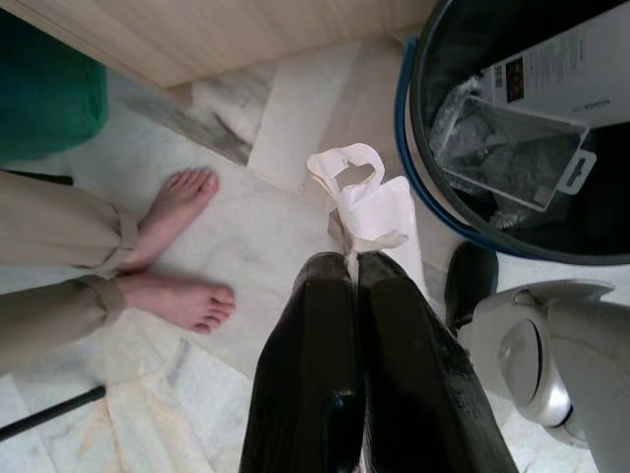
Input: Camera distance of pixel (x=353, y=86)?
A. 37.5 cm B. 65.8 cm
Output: B
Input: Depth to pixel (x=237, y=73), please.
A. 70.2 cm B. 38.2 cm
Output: A
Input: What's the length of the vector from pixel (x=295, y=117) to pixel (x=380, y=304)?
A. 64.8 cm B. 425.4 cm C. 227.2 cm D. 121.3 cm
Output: A
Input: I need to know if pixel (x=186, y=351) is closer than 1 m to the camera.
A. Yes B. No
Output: A
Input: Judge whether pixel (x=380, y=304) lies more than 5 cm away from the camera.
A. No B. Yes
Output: B
